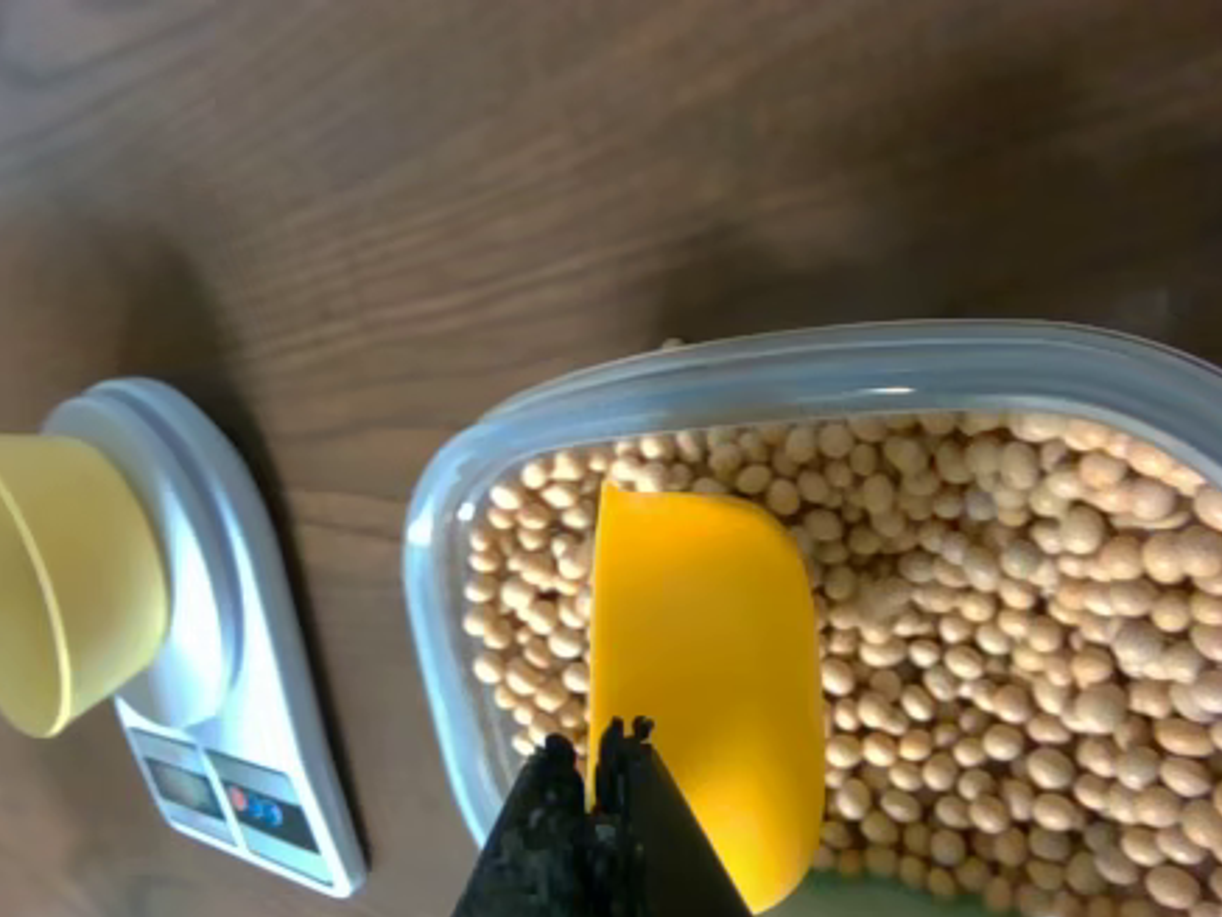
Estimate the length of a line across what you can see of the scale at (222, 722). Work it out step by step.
Physical span ≈ 22.1 cm
Edges: (130, 378), (262, 866)
Span in the image = √((262 − 130)² + (866 − 378)²) = 506 px
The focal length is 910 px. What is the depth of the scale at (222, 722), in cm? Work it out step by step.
Distance from the camera = focal length × physical span ÷ span in the image = 910 × 22.1 ÷ 506 = 39.7 cm
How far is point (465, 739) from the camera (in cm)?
19.9
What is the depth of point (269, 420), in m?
0.341
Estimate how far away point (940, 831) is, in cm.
16.7
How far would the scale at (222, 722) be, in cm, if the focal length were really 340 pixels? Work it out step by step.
Distance from the camera = focal length × physical span ÷ span in the image = 340 × 22.1 ÷ 506 = 14.8 cm
